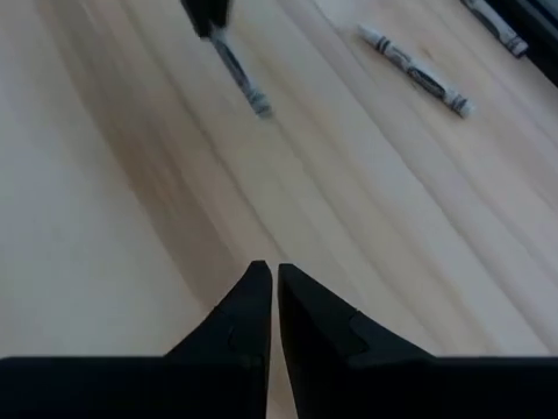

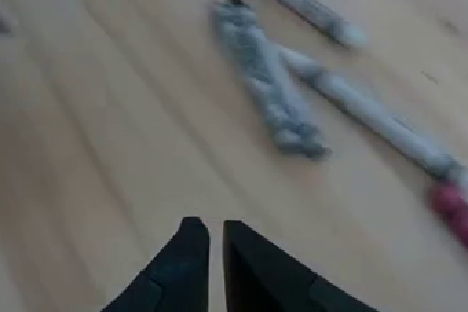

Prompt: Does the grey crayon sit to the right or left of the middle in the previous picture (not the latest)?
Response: right

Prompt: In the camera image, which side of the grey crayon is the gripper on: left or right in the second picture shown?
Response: left

